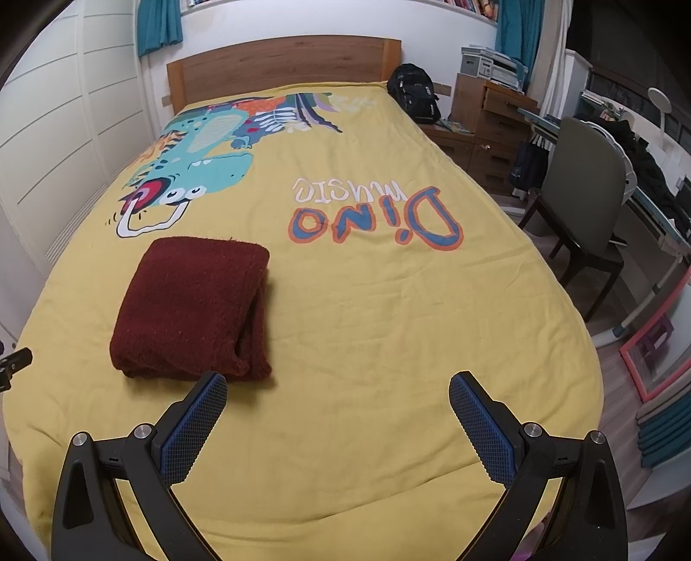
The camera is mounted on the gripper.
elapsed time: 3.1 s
Is the surface at (268,478) nearer than 60 cm to the camera or not?
Yes.

What's nearer the camera in this picture, the surface at (341,115) or the surface at (556,410)?
surface at (556,410)

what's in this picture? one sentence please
a bedroom seen from a gripper camera, with a folded dark red cloth lying on a bed that has a yellow dinosaur-print cover, and a desk and chair off to the right.

Estimate how far from the lens the bed @ (388,324) is. I need it in cm.
36.9

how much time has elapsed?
3.1 seconds have elapsed.

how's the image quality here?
it's fairly clear and evenly lit, with strong wide-angle distortion and dark corners.

What's the distance from my viewpoint to the surface at (265,345)? I need it in cm.
34.5

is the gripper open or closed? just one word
open

